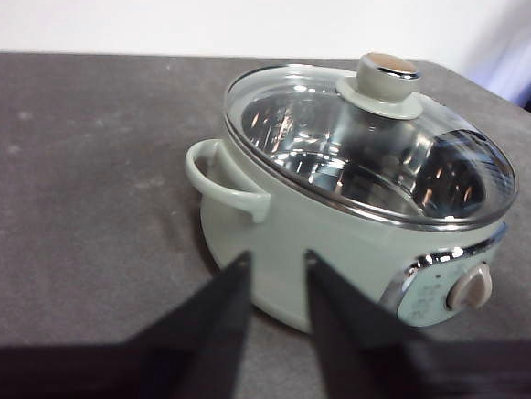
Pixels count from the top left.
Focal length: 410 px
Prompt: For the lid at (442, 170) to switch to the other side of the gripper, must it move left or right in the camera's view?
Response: Left

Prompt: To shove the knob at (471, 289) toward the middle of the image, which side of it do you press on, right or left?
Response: Right

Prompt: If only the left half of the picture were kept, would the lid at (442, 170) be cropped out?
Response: Yes

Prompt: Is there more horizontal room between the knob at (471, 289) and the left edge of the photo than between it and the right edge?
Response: Yes

